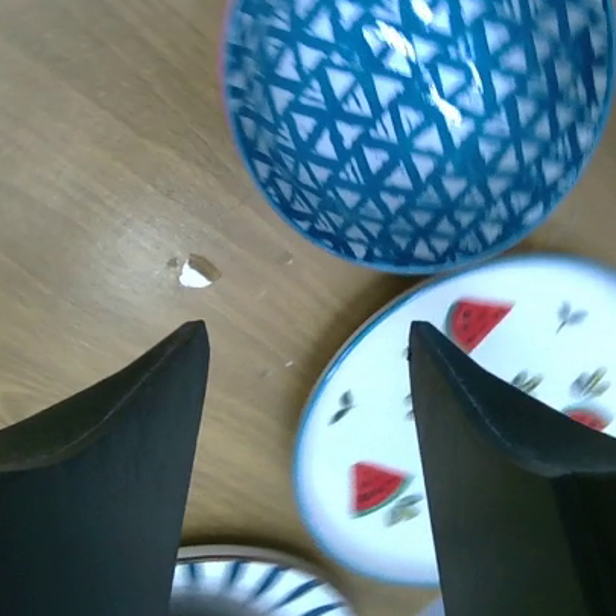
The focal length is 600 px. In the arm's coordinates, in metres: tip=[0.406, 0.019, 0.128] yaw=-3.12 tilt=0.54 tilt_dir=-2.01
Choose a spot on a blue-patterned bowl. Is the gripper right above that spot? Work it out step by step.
Blue-patterned bowl: pixel (420, 61)
Going straight down, the gripper lands at: (245, 204)
Error right in the image: about 0.063 m
Error up in the image: about 0.058 m
Image right, in the arm's axes = (cos(yaw), sin(yaw)) = (cos(-3.12), sin(-3.12)) = (-1.000, -0.022)
Image up, in the arm's axes = (-sin(yaw), cos(yaw)) = (0.022, -1.000)
Move = error right * image right + error up * image up = 0.063 * (-1.000, -0.022) + 0.058 * (0.022, -1.000) = (-0.062, -0.059) m
Goal = tip + move = (0.406, 0.019) + (-0.062, -0.059) = (0.344, -0.040) m
Distance to move = sqrt((-0.062)^2 + (-0.059)^2) = 0.086 m
Lined up (within 0.02 m)? 0.086 >= 0.02, so no
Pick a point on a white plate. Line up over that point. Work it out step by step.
White plate: pixel (578, 335)
Going straight down, the gripper lands at: (245, 204)
Error right in the image: about 0.166 m
Error up in the image: about -0.083 m
Image right, in the arm's axes = (cos(yaw), sin(yaw)) = (cos(-3.12), sin(-3.12)) = (-1.000, -0.022)
Image up, in the arm's axes = (-sin(yaw), cos(yaw)) = (0.022, -1.000)
Move = error right * image right + error up * image up = 0.166 * (-1.000, -0.022) + (-0.083) * (0.022, -1.000) = (-0.168, 0.079) m
Goal = tip + move = (0.406, 0.019) + (-0.168, 0.079) = (0.238, 0.098) m
Distance to move = sqrt((-0.168)^2 + 0.079^2) = 0.186 m
Lined up to begin with (within 0.02 m)? 0.186 >= 0.02, so no
